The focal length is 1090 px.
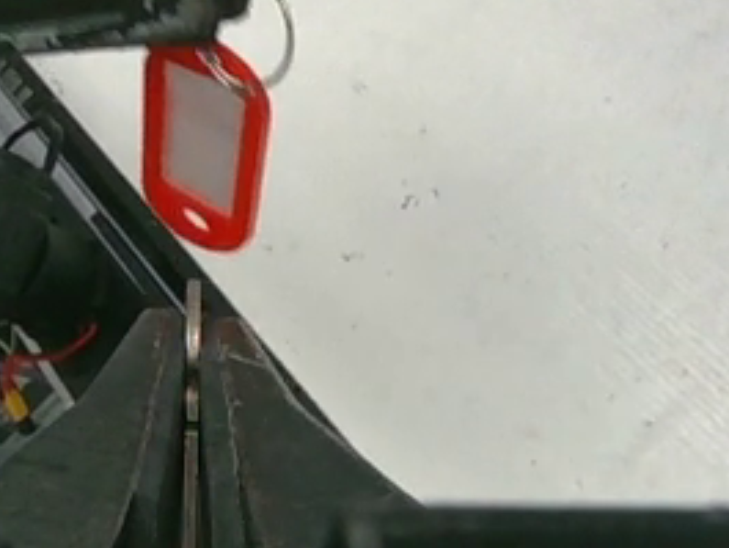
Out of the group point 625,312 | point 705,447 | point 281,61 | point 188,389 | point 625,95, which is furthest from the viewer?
point 281,61

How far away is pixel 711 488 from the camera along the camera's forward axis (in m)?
0.480

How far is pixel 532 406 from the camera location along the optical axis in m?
0.522

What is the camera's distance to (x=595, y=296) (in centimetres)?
52.7

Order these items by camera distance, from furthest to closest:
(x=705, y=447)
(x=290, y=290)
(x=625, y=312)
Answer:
(x=290, y=290)
(x=625, y=312)
(x=705, y=447)

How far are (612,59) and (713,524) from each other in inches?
21.88

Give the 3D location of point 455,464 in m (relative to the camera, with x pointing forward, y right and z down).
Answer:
(0.527, 0.041, 0.089)

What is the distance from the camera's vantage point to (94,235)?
660mm

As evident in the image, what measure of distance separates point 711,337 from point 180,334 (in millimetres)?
402

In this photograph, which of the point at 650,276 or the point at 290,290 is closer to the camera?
the point at 650,276

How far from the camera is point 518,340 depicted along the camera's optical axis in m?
0.536

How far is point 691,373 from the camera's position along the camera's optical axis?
0.499m

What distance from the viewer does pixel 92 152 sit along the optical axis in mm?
697

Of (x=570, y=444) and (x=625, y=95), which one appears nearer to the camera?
(x=570, y=444)

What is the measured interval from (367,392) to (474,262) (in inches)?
3.33

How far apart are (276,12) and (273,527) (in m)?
0.624

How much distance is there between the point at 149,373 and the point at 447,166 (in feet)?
1.570

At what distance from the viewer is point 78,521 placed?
0.252ft

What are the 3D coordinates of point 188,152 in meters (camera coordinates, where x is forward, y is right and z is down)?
(0.173, -0.029, -0.020)

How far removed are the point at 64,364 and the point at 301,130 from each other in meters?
0.198

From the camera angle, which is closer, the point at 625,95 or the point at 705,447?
the point at 705,447

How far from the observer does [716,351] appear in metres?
0.498

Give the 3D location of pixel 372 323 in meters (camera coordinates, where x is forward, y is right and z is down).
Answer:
(0.570, 0.003, 0.025)
